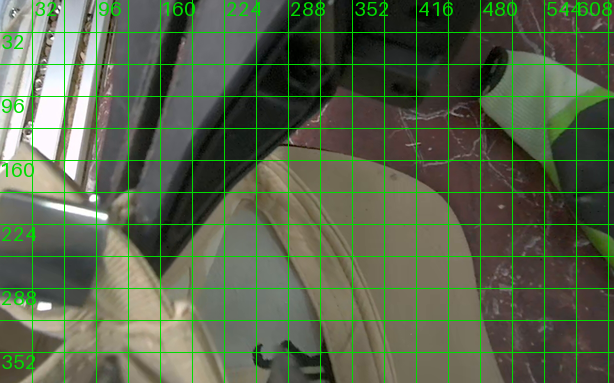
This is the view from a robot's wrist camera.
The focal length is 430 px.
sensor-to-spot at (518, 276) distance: 11.5 inches
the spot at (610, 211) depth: 11.2 inches
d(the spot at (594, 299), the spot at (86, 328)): 11.4 inches
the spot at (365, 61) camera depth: 4.7 inches
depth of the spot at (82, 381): 3.3 inches
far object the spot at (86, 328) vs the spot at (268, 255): the spot at (268, 255)
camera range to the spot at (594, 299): 11.6 inches
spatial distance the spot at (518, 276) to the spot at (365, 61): 8.4 inches
